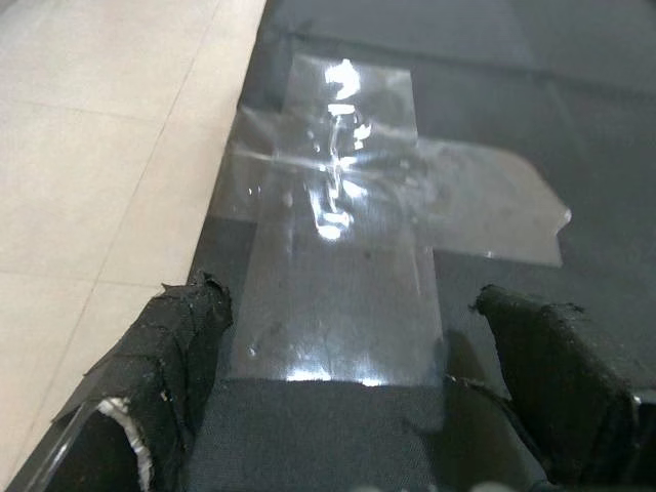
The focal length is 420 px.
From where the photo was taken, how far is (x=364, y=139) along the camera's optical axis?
17.6cm

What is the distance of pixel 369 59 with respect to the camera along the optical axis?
0.709 feet

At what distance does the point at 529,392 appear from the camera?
81mm

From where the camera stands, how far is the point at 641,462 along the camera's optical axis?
62mm

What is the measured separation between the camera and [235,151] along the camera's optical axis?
0.527ft

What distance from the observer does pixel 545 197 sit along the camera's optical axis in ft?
0.551

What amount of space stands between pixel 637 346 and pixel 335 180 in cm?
11.2

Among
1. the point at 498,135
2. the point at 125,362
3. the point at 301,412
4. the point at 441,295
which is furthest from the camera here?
the point at 498,135

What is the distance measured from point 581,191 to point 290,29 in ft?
0.538

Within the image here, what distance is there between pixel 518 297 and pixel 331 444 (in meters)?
0.054

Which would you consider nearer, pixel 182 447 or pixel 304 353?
pixel 182 447

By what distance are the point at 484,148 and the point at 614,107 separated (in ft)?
0.298

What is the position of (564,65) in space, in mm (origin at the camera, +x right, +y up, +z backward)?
(132, 104, -236)

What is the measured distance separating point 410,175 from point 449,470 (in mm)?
105

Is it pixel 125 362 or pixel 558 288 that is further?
pixel 558 288

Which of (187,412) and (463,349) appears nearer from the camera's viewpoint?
(187,412)

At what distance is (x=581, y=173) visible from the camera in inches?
7.09

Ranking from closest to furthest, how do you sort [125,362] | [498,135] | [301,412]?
[125,362] → [301,412] → [498,135]

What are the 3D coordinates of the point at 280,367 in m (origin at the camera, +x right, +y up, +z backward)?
(-0.013, -0.031, -0.109)

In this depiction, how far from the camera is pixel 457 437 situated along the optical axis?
0.104 metres

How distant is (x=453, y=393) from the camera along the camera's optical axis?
0.112m

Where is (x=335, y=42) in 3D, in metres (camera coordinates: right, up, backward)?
(0.002, 0.109, -0.222)

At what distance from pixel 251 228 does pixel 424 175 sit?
0.238ft
